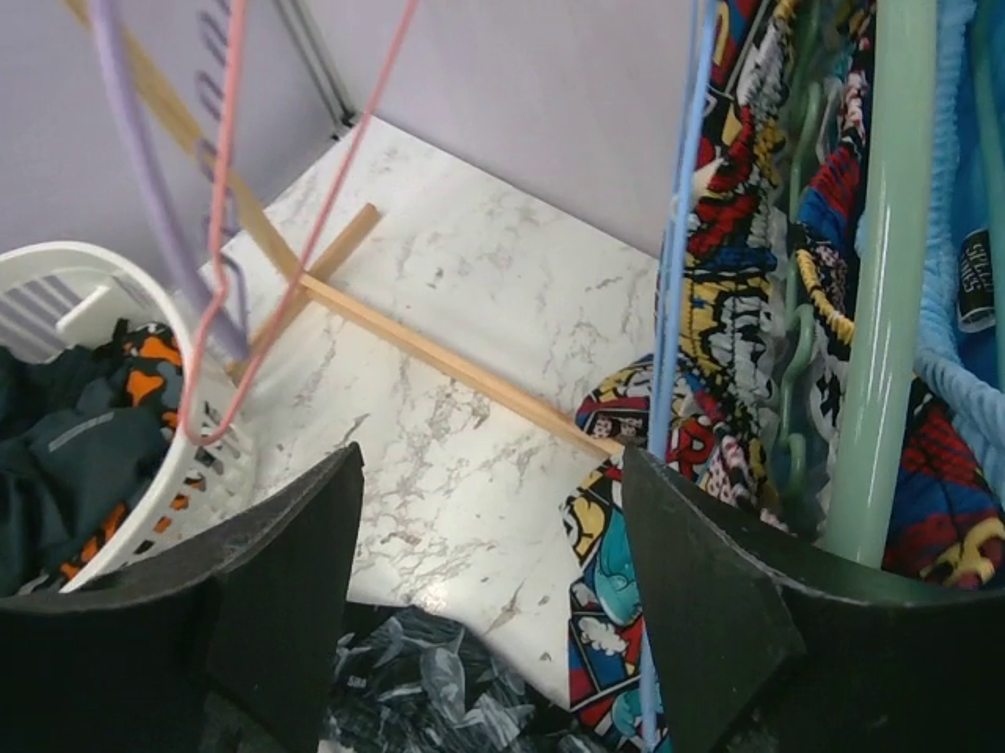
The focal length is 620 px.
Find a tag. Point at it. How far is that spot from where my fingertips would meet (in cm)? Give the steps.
Where the fingertips would meet: at (491, 463), depth ≈ 14.9 cm
Tag: at (975, 301), depth ≈ 21.2 cm
Ahead = object depth - fingertip depth = 21.2 - 14.9 = 6.3 cm
Right of the fingertips ≈ 16.8 cm
Down from the fingertips ≈ -4.7 cm
Total distance = √(ahead² + right² + down²) = √(6.3² + 16.8² + (-4.7)²) = 18.5 cm
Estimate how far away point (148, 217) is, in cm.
79.4
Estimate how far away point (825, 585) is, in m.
0.069
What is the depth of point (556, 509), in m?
0.584
